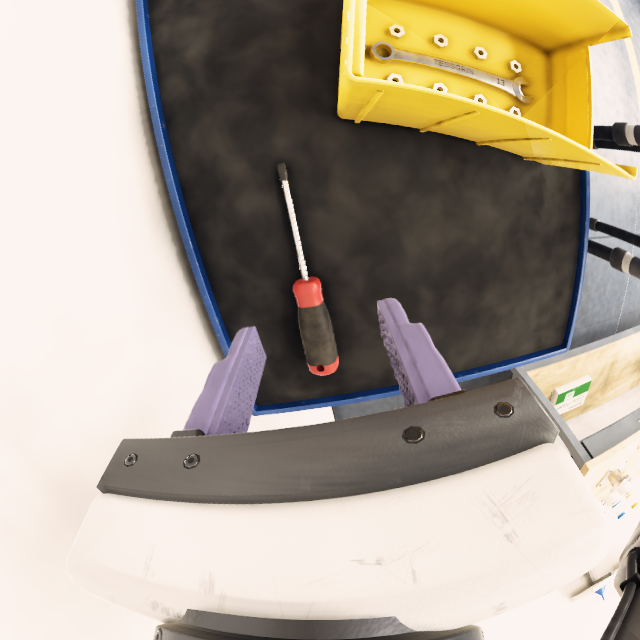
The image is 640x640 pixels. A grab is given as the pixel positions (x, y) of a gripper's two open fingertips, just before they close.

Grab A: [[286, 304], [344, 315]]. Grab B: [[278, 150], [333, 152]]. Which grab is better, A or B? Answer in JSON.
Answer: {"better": "A", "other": "misses"}

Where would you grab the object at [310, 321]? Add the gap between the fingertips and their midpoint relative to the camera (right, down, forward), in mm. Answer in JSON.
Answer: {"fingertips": [[281, 275], [329, 267]], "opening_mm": 46, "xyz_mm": [-14, -47, 284]}

